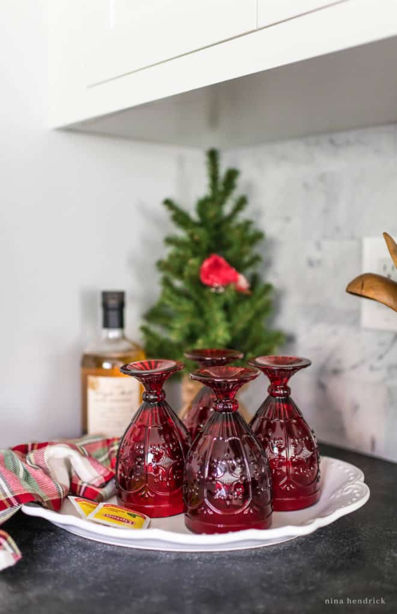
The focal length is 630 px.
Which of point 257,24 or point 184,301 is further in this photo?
point 184,301

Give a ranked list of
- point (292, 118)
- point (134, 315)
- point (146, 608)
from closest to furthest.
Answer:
point (146, 608) → point (292, 118) → point (134, 315)

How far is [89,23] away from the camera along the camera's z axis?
2.94 ft

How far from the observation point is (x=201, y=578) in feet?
2.03

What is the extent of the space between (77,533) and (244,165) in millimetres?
769

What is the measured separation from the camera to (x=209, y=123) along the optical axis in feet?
3.30

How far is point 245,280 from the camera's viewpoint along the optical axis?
106 centimetres

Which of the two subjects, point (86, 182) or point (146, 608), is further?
point (86, 182)

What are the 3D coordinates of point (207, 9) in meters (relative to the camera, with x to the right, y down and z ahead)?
(0.01, -0.34, 0.72)

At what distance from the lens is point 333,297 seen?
1.07 meters

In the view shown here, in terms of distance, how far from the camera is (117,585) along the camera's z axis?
0.61 metres

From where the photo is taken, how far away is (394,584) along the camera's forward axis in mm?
611

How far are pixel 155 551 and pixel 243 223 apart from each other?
0.64 meters

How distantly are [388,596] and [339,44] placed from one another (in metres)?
0.53

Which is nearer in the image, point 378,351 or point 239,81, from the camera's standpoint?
point 239,81

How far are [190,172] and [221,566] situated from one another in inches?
32.4

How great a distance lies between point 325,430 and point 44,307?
53 cm

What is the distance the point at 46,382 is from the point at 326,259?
524 mm

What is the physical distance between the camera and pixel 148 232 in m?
1.20

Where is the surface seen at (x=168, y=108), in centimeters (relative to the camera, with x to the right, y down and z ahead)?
(-4, -28, 88)

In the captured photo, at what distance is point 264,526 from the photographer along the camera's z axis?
68cm

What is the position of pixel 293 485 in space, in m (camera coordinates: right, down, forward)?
(0.11, 0.21, 0.75)

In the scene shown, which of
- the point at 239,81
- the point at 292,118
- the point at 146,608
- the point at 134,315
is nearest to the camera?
the point at 146,608
